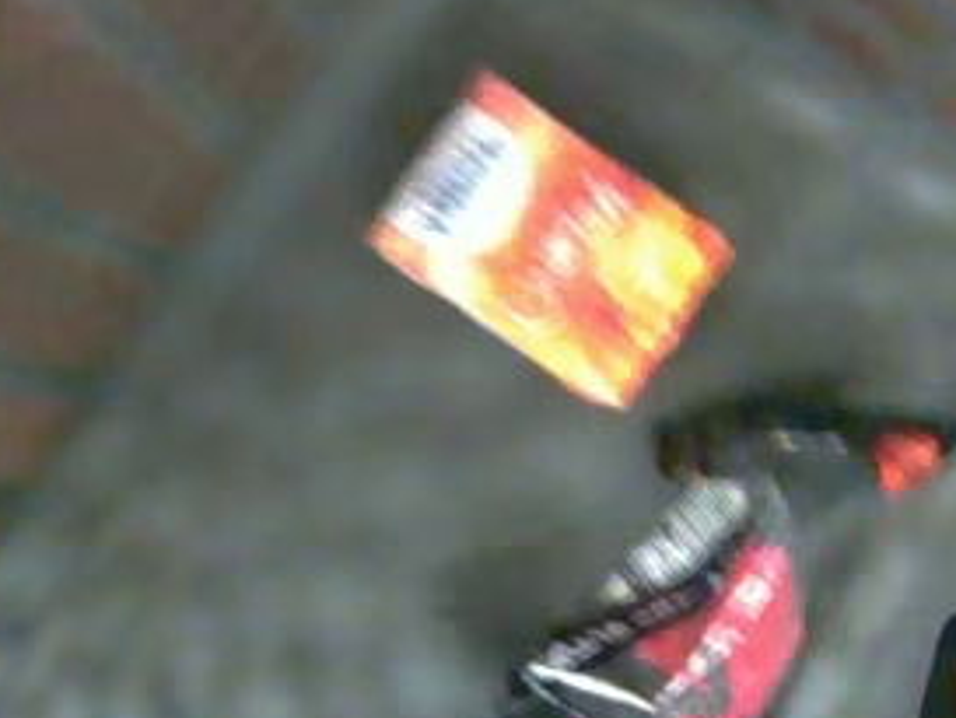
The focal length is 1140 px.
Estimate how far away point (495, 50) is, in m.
0.313
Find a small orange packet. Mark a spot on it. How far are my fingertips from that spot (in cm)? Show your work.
Where the fingertips would meet: at (390, 685), depth ≈ 9.5 cm
Small orange packet: at (527, 229), depth ≈ 30.2 cm
Ahead = object depth − fingertip depth = 30.2 − 9.5 = 20.7 cm
Right of the fingertips ≈ 3.4 cm
Down from the fingertips ≈ -4.8 cm
Total distance = √(ahead² + right² + down²) = √(20.7² + 3.4² + (-4.8)²) = 21.5 cm
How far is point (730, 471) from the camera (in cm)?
30.9
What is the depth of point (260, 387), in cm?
31.4
